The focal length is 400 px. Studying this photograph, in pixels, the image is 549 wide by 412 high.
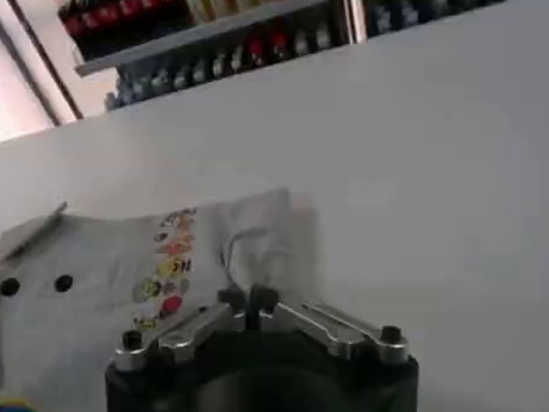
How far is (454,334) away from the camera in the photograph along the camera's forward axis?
206 mm

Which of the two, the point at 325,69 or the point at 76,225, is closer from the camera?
the point at 76,225

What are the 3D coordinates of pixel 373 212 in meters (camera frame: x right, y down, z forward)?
(0.070, 0.005, 0.289)

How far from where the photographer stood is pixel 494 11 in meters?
0.513

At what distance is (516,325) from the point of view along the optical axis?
20.2 cm

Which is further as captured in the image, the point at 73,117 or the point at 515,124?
the point at 73,117

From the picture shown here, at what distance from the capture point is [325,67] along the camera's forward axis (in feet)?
1.709

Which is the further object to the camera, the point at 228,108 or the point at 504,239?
the point at 228,108

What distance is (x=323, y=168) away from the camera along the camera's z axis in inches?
13.69

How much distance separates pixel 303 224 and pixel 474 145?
14.8cm

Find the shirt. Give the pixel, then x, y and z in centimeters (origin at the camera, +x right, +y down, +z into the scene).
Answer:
(104, 297), at (-12.4, 6.6, 27.5)

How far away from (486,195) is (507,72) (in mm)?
184

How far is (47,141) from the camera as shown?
0.610 m

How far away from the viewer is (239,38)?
1441mm

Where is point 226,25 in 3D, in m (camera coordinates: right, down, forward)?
(-0.150, -0.560, 1.224)

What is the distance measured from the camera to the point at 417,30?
532mm

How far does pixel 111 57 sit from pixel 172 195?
3.680 feet
